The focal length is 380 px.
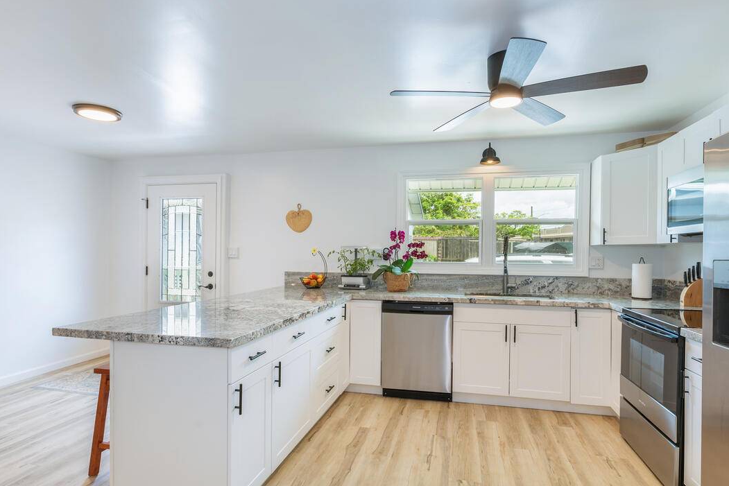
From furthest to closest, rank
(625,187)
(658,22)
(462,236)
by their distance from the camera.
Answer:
1. (462,236)
2. (625,187)
3. (658,22)

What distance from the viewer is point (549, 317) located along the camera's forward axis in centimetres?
287

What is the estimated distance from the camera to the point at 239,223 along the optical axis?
432 centimetres

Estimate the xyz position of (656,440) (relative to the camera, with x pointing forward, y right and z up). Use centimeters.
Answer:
(200, 164, -111)

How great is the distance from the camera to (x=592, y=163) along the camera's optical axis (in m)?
3.37

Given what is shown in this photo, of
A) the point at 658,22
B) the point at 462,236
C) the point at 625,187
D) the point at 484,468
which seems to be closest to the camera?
the point at 658,22

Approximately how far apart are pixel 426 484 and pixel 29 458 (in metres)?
2.35

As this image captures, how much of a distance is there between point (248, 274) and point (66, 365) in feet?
7.02

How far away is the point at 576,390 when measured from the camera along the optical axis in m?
2.82

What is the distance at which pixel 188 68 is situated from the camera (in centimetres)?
231

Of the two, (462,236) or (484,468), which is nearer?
(484,468)

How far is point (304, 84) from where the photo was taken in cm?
249

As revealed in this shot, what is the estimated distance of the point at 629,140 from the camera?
3.27 m

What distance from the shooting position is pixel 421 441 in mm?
2455

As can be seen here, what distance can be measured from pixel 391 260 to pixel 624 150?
7.37 feet

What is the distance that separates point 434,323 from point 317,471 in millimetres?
1428

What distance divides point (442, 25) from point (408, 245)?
2.11 metres

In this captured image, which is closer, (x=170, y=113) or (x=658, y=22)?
(x=658, y=22)

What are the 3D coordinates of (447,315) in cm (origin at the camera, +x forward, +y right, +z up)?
(305, 69, -59)

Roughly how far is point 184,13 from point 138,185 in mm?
3443

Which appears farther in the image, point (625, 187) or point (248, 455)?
point (625, 187)

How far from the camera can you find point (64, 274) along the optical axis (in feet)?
13.8

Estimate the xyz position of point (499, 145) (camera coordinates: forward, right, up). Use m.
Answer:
(3.61, 1.31, 0.94)
